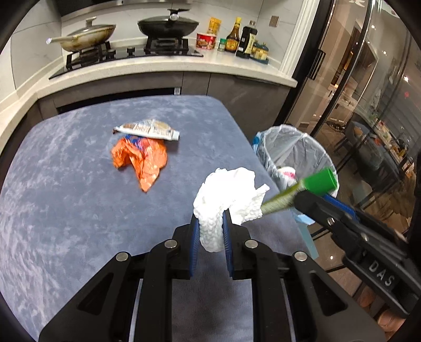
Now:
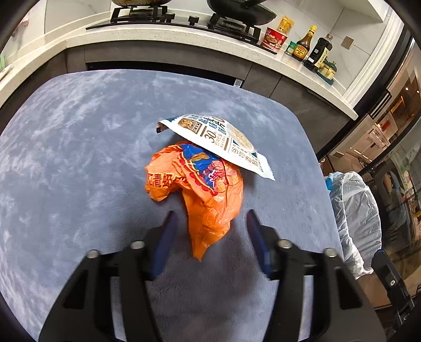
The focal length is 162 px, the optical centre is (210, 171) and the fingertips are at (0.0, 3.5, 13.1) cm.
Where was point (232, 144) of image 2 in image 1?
[153, 129]
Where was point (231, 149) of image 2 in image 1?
[152, 131]
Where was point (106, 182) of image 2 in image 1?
[93, 170]
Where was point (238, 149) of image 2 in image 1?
[156, 131]
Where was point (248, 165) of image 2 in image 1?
[162, 136]
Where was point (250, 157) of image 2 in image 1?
[165, 133]
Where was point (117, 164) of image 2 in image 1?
[98, 160]
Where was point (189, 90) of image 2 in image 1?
[134, 109]
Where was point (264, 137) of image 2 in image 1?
[186, 122]
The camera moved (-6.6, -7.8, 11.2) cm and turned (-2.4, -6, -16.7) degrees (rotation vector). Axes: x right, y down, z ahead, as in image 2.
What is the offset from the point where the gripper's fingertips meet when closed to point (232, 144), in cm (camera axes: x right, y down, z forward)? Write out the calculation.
Same point in image 1: (153, 129)
Lens distortion: too large to triangulate
Estimated depth ≈ 15.2 cm
Right of the camera = (x - centre x) * depth / focal length = (232 - 210) * 15.2 / 162 = 2.1 cm
Down from the camera = (y - centre y) * depth / focal length = (144 - 171) * 15.2 / 162 = -2.5 cm
From the fingertips = (right, down, depth) - fingertips = (2.1, -2.5, 15.2) - (0.0, 3.5, 13.1) = (2.1, -6.0, 2.1) cm
If I closed now, would that point be between the fingertips? no
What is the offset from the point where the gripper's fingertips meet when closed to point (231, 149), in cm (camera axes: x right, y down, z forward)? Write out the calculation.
Same point in image 1: (152, 131)
Lens distortion: too large to triangulate
Estimated depth ≈ 14.5 cm
Right of the camera = (x - centre x) * depth / focal length = (231 - 210) * 14.5 / 162 = 1.9 cm
Down from the camera = (y - centre y) * depth / focal length = (149 - 171) * 14.5 / 162 = -2.0 cm
From the fingertips = (right, down, depth) - fingertips = (1.9, -2.0, 14.5) - (0.0, 3.5, 13.1) = (1.9, -5.5, 1.4) cm
If I closed now, would that point be between the fingertips? no
